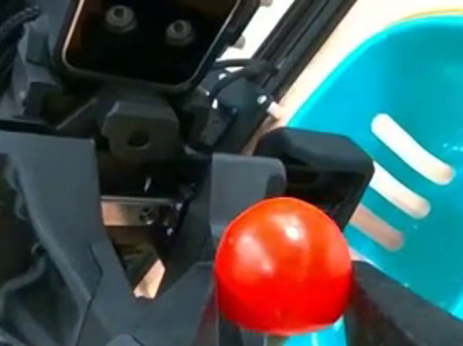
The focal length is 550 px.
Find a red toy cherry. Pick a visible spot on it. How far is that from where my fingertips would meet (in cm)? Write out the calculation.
Where the fingertips would meet: pixel (289, 286), depth ~ 10.9 cm
Red toy cherry: pixel (283, 259), depth ~ 9.3 cm
Forward = object depth - fingertip depth = 9.3 - 10.9 = -1.6 cm
Right of the fingertips ~ -0.3 cm
Down from the fingertips ~ -0.7 cm
Total distance = sqrt(forward**2 + right**2 + down**2) = sqrt((-1.6)**2 + (-0.3)**2 + (-0.7)**2) = 1.8 cm
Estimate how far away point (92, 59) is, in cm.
13.2
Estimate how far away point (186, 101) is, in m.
0.15
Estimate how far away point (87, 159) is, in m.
0.12
